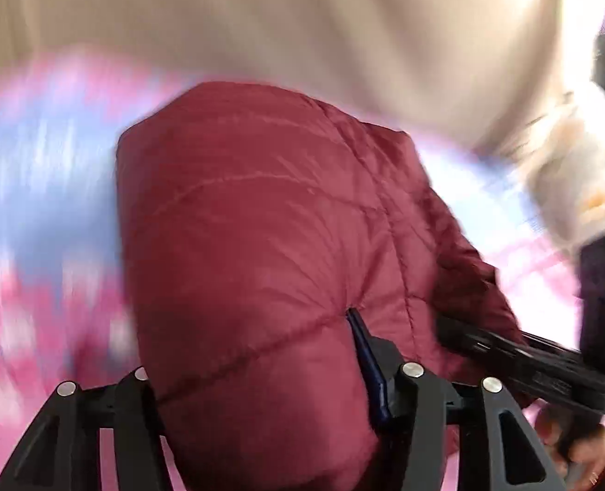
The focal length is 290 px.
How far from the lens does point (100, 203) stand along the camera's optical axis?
228 millimetres

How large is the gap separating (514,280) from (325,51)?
49.9 cm

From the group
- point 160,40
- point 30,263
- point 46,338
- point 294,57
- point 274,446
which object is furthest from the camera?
point 294,57

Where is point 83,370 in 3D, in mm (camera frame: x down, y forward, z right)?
(87, 139, -146)

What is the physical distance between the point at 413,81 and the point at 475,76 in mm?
159

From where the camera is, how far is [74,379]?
131 millimetres

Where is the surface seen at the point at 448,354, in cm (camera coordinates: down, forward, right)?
(7.1, 16.1, 9.7)

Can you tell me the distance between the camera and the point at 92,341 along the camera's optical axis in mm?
157

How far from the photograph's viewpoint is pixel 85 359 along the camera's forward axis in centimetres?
14.5

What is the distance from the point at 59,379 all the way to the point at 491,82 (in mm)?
791

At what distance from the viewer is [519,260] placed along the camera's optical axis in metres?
0.469

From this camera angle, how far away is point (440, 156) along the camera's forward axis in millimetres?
557

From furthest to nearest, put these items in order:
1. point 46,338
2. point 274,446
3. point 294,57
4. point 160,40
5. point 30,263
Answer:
point 294,57
point 160,40
point 30,263
point 46,338
point 274,446

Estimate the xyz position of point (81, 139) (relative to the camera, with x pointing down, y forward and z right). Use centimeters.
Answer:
(-12.5, 24.3, -25.3)

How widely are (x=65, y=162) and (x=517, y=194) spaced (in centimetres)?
86.0

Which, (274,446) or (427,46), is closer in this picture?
(274,446)

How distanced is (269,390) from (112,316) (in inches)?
7.02

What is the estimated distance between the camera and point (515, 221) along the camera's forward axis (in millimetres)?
536

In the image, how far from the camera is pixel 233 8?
26.7 centimetres

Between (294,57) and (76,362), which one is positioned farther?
(294,57)

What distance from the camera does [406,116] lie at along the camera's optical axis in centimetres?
50.1

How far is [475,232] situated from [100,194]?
555 mm

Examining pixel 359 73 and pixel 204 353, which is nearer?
pixel 204 353
